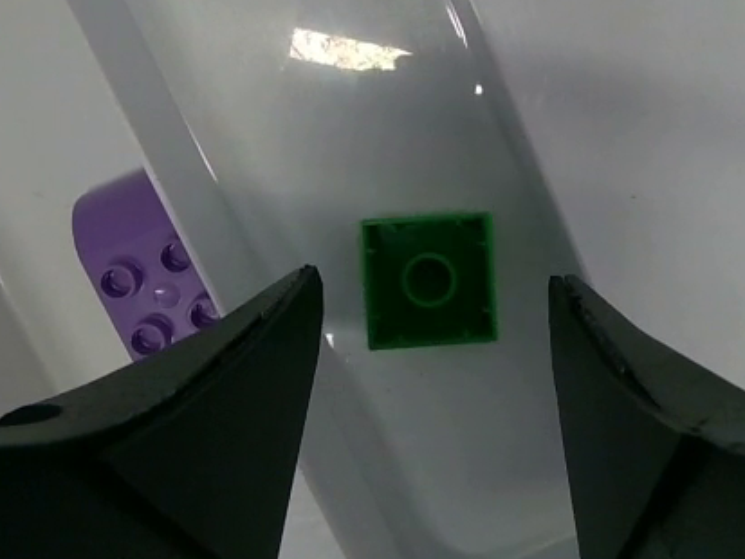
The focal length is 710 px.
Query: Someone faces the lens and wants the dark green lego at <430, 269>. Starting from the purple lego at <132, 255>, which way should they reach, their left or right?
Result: left
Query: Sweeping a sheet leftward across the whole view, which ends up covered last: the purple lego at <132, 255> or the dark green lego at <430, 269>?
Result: the purple lego
